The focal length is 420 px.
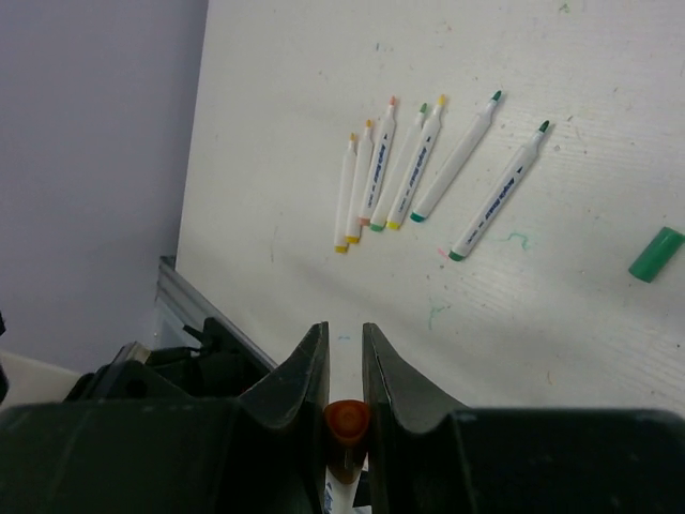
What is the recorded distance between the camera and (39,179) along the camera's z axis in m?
0.567

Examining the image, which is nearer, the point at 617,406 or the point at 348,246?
the point at 617,406

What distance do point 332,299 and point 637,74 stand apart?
11.74 inches

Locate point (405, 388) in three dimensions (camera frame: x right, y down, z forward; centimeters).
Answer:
(1.1, 2.6, 8.8)

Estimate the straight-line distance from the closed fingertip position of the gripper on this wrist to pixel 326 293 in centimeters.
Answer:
28.2

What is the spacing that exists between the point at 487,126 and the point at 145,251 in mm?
604

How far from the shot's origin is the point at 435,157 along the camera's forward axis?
0.332 m

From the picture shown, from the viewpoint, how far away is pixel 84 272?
0.651 m

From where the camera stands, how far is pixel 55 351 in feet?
2.184

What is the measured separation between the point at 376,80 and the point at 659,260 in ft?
0.867

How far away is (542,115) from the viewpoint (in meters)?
0.274

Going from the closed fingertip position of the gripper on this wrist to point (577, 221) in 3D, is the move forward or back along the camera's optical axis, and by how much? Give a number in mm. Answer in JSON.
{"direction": "forward", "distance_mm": 111}

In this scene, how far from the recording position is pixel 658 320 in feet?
0.760

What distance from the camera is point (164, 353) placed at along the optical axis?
0.460 m

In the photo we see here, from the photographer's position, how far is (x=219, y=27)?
0.575 metres

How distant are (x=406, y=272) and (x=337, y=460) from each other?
0.260 m

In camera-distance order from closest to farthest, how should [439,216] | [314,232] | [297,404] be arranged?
1. [297,404]
2. [439,216]
3. [314,232]

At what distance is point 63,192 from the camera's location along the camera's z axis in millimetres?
591

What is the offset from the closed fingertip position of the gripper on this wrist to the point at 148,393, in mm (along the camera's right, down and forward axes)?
(-77, 32, 12)

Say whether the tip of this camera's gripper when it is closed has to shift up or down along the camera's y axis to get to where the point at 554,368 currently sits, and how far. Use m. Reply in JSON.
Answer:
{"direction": "down", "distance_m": 0.051}

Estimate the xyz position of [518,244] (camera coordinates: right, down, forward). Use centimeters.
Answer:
(11.5, -1.3, 28.7)

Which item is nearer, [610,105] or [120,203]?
[610,105]

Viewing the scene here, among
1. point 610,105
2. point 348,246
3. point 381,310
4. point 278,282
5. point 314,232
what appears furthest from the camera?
point 278,282

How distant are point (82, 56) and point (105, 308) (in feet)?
1.252

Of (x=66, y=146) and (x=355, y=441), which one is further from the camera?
(x=66, y=146)

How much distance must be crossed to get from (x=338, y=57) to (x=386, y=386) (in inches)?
15.44

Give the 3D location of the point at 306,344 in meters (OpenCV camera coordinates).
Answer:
(-0.013, 0.023, 0.121)
